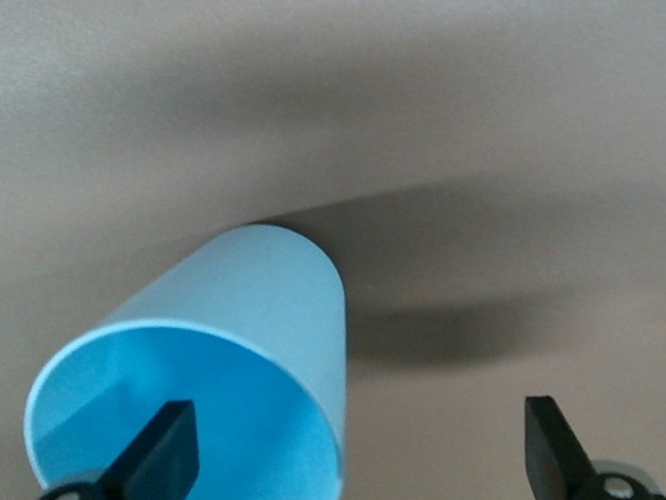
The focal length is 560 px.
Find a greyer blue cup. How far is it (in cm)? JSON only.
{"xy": [237, 333], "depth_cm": 12.7}
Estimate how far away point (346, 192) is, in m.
0.193
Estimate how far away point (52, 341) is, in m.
0.217
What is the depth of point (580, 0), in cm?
17.0
